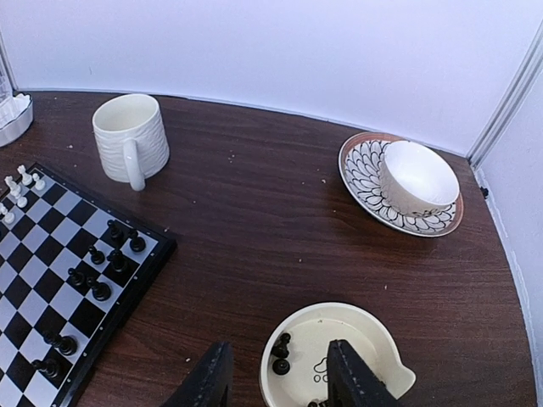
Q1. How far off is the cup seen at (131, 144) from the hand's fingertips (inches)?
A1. 11.5 in in a straight line.

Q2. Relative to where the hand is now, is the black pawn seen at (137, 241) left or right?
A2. left

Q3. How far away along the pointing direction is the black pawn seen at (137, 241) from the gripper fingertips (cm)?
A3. Approx. 17.4 cm.

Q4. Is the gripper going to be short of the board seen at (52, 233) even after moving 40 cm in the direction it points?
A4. no

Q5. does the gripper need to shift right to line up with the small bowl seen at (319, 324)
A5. yes

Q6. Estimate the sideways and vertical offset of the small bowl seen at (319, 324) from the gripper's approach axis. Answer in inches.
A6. Move the gripper 1.6 in to the right and 5.1 in down.

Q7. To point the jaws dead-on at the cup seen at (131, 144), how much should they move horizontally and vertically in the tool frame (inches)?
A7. In gripper coordinates, pointing the fingers straight at the cup seen at (131, 144) calls for a shift of 6.6 in to the left and 1.1 in up.

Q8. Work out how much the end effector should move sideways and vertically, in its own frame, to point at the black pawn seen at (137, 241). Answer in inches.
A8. To center the black pawn seen at (137, 241) on the tool axis, the gripper moves 5.8 in to the left and 2.5 in down.

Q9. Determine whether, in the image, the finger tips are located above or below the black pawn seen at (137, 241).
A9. In the image, the finger tips are below the black pawn seen at (137, 241).

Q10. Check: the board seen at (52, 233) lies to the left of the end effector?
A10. yes

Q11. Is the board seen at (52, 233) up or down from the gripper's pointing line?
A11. For pointing at the board seen at (52, 233), the required vertical shift in gripper coordinates is down.

